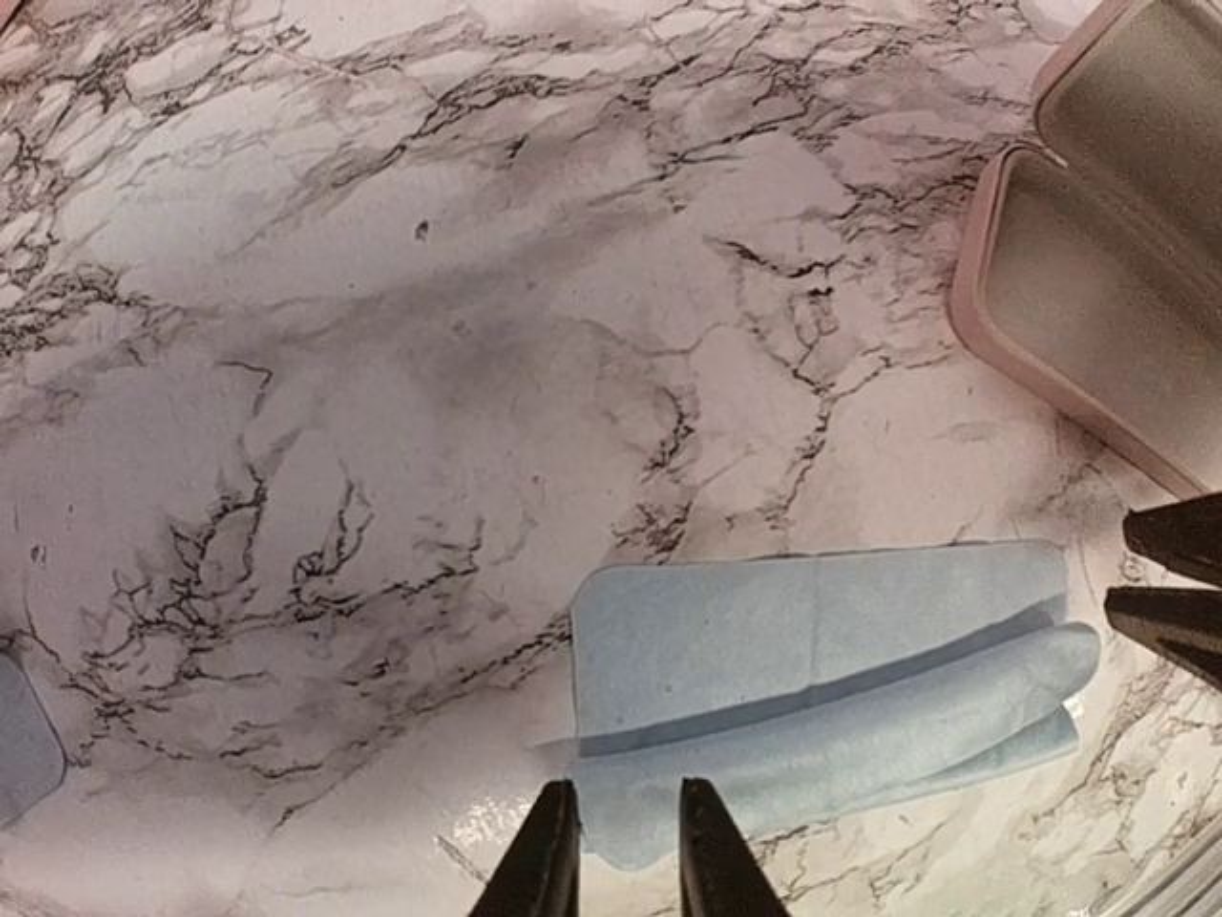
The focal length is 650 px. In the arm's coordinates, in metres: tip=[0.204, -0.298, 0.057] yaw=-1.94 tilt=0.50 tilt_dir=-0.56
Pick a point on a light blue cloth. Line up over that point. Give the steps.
Light blue cloth: pixel (833, 686)
Going straight down, the gripper lands at: (608, 715)
Offset right in the picture ≈ 0.055 m
Offset up in the picture ≈ 0.003 m
Picture right, in the arm's axes = (cos(yaw), sin(yaw)) = (cos(-1.94), sin(-1.94)) = (-0.361, -0.933)
Picture up, in the arm's axes = (-sin(yaw), cos(yaw)) = (0.933, -0.361)
Move = offset right · picture right + offset up · picture up = 0.055 · (-0.361, -0.933) + 0.003 · (0.933, -0.361) = (-0.017, -0.052) m
New position = tip + move = (0.204, -0.298) + (-0.017, -0.052) = (0.187, -0.350) m
Length of the move = √((-0.017)² + (-0.052)²) = 0.055 m
Lined up before moving (within 0.02 m)? 0.055 ≥ 0.02, so no
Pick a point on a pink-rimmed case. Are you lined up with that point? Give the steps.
Pink-rimmed case: pixel (1089, 277)
Going straight down, the gripper lands at: (608, 715)
Offset right in the picture ≈ 0.149 m
Offset up in the picture ≈ 0.114 m
Picture right, in the arm's axes = (cos(yaw), sin(yaw)) = (cos(-1.94), sin(-1.94)) = (-0.361, -0.933)
Picture up, in the arm's axes = (-sin(yaw), cos(yaw)) = (0.933, -0.361)
Move = offset right · picture right + offset up · picture up = 0.149 · (-0.361, -0.933) + 0.114 · (0.933, -0.361) = (0.053, -0.180) m
New position = tip + move = (0.204, -0.298) + (0.053, -0.180) = (0.257, -0.478) m
Length of the move = √(0.053² + (-0.180)²) = 0.188 m
Lined up (within 0.02 m)? 0.188 ≥ 0.02, so no
